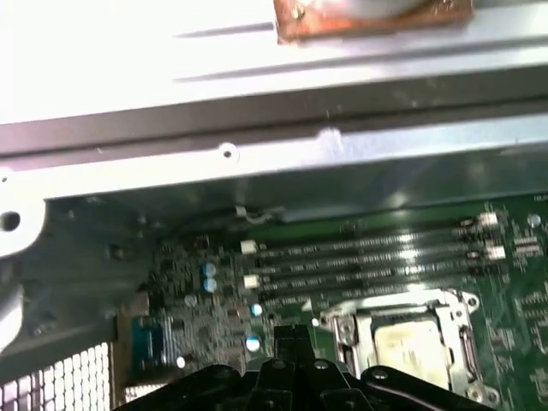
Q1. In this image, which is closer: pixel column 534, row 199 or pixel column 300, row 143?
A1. Pixel column 300, row 143.

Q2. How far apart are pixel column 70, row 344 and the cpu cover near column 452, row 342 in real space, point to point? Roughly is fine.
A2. ~20 centimetres.

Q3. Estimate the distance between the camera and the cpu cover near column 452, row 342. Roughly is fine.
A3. ~20 centimetres.

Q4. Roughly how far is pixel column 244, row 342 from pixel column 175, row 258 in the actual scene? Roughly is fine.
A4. ~7 centimetres.

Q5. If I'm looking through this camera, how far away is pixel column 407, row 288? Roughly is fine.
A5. ~21 centimetres.

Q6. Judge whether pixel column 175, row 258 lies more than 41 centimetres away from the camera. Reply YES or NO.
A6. NO.

